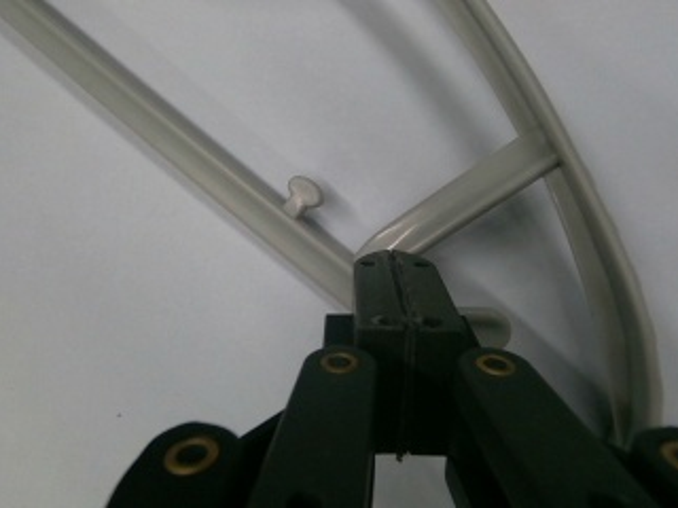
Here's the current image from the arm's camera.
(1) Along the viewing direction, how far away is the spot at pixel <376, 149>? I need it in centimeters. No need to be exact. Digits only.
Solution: 13
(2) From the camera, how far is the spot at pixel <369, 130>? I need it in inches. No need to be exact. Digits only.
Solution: 5
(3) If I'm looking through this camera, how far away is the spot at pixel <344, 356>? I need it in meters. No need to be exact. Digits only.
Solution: 0.07
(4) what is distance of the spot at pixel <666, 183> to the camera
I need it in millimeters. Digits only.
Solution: 114
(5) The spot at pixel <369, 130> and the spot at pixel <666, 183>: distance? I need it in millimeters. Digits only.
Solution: 77
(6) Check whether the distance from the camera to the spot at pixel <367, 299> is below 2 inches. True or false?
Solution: False
